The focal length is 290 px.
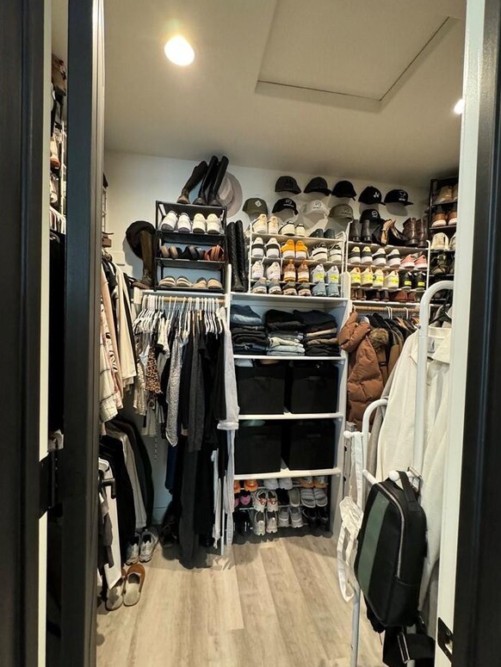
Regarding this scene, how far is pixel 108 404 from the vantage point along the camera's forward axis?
1.15 meters

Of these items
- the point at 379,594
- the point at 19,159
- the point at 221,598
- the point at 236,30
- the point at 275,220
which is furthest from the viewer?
the point at 275,220

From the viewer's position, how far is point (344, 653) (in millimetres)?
1261

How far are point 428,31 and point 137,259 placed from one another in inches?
73.0

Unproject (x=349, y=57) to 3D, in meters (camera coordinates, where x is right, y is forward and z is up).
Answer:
(0.43, 1.26, 1.19)

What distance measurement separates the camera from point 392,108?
1.51 metres

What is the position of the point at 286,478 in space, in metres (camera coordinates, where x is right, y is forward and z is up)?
(0.25, 2.00, -1.01)

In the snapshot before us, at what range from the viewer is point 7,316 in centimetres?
42

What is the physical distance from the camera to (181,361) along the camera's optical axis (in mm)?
1692

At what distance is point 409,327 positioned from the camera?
6.82 feet

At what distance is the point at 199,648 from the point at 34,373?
156 cm

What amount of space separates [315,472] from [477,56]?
80.0 inches

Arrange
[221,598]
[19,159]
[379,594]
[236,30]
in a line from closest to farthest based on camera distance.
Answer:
[19,159], [379,594], [236,30], [221,598]

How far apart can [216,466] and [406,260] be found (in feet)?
6.26

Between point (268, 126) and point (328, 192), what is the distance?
645 millimetres

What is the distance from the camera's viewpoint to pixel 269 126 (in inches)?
65.5

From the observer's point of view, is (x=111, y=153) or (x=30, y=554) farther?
(x=111, y=153)

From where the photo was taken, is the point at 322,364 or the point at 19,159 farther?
the point at 322,364

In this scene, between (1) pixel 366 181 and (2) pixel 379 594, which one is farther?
(1) pixel 366 181

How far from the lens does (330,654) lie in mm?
1260

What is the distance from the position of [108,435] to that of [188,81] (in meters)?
1.81

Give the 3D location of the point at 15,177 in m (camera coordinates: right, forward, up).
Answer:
(-0.34, 0.42, 0.23)

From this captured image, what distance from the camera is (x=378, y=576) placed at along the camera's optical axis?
81 cm
